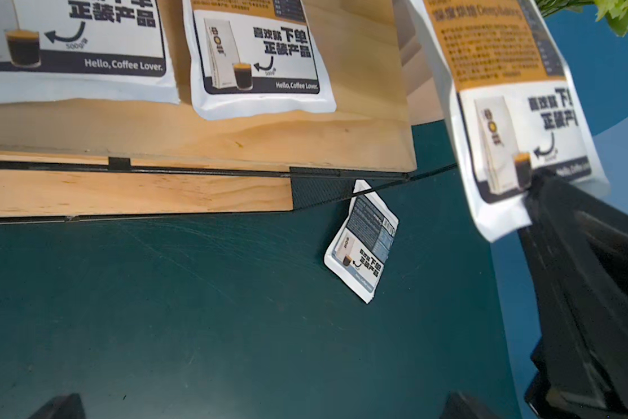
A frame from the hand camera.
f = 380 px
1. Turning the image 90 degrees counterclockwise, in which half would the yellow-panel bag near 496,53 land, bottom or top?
top
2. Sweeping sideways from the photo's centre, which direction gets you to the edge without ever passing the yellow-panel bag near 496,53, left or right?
left
